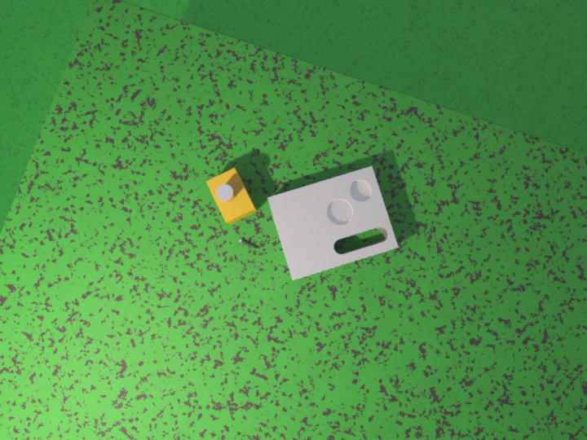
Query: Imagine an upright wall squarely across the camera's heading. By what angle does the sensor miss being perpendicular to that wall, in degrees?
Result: 4
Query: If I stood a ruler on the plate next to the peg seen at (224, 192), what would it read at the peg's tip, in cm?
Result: 2
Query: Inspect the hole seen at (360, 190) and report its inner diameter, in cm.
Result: 3
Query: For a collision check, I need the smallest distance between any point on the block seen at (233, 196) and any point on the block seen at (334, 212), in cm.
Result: 2
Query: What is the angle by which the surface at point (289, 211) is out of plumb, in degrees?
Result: 90
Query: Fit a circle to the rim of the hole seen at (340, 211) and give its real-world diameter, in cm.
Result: 4
